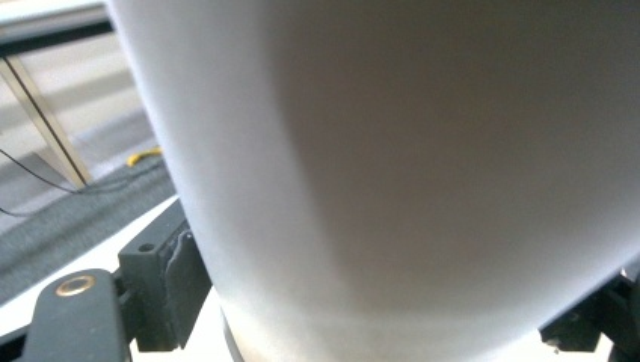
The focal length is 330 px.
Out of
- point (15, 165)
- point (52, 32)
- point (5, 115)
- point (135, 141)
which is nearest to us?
point (52, 32)

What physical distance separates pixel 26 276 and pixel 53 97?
25.13 inches

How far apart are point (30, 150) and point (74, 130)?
15.9cm

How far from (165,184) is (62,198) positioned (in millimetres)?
394

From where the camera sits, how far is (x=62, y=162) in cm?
132.5

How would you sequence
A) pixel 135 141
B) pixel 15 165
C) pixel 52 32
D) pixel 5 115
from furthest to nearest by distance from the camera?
pixel 135 141, pixel 15 165, pixel 5 115, pixel 52 32

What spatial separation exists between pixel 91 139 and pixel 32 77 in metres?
0.539

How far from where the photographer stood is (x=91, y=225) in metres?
1.258

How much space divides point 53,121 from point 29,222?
0.401 metres

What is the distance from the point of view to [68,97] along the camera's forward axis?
1.229 meters

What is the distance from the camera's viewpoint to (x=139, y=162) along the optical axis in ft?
5.037

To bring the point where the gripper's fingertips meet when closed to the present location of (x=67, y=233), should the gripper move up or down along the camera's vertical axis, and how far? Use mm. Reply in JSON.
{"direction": "down", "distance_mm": 188}

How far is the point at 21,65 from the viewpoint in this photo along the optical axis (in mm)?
1074

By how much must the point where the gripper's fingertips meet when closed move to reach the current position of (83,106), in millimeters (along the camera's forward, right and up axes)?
(1178, -950, 306)

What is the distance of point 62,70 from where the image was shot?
1.171m

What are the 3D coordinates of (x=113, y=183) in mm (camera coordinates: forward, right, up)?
(1424, -904, -9)

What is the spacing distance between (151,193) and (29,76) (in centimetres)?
57.4

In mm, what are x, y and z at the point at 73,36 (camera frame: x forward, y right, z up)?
(845, -643, 376)

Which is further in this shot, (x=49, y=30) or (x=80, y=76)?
(x=80, y=76)

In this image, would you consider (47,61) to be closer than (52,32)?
No

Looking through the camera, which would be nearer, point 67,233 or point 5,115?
point 5,115

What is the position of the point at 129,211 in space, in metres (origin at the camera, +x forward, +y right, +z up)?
(1.324, -0.778, -0.125)

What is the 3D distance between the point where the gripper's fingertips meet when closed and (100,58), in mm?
1501

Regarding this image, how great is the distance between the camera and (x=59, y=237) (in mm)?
1210

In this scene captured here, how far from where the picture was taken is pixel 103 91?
1321 mm

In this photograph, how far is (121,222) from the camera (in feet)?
4.200
